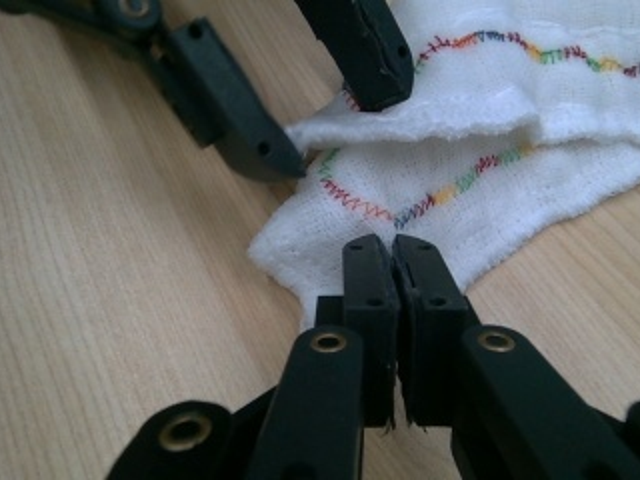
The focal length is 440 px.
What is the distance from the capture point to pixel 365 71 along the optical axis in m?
0.115

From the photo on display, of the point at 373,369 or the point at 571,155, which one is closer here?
the point at 373,369

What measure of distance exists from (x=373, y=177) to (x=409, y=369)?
0.047 meters

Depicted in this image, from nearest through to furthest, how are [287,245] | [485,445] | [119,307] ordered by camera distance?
[485,445], [287,245], [119,307]

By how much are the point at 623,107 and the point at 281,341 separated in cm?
13.7

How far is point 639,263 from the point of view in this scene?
0.410 ft

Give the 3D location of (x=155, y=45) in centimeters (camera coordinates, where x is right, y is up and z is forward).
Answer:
(-3.8, 4.5, 10.4)

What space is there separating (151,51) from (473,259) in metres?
0.098

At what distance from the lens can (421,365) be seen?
7.2 centimetres

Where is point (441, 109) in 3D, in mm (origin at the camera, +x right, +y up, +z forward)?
(33, 35, 115)

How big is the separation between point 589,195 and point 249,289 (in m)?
0.110

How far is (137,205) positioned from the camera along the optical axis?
13.2 cm

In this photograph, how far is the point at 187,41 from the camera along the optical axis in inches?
3.73

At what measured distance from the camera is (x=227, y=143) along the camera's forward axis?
0.354 feet

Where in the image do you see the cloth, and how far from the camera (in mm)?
(577,91), 137 mm

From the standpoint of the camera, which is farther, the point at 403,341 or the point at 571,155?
the point at 571,155

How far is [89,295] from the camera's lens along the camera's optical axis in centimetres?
12.0

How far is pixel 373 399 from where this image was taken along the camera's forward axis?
0.241ft
